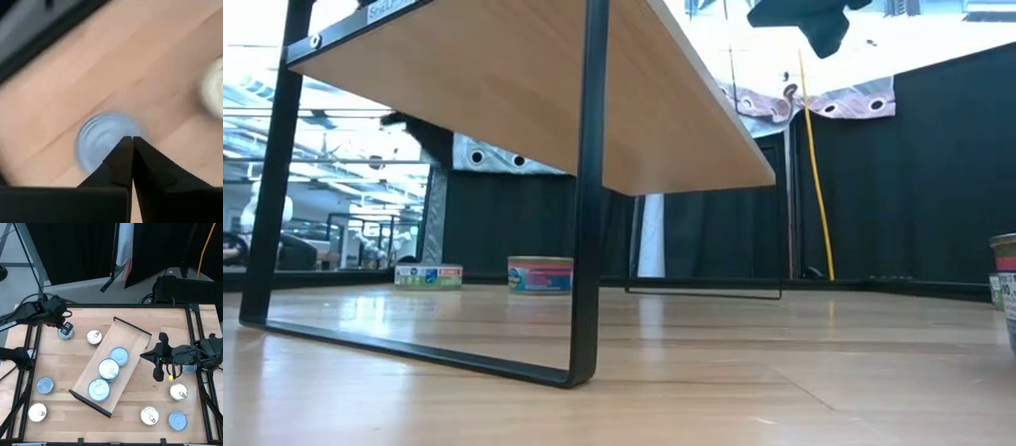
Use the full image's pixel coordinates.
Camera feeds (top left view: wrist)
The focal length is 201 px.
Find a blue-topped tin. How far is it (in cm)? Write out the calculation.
Location: (97, 139)
Edges: (75, 157), (130, 117)
Size in pixels = sqrt((130 - 75)^2 + (157 - 117)^2) = 68 px
Actual size ≈ 9.4 cm
Distance = focal length * actual size / size in pixels = 201 * 9.4 / 68 = 27.8 cm
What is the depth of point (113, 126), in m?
0.281
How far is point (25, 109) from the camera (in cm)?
29.6
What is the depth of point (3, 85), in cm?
30.3
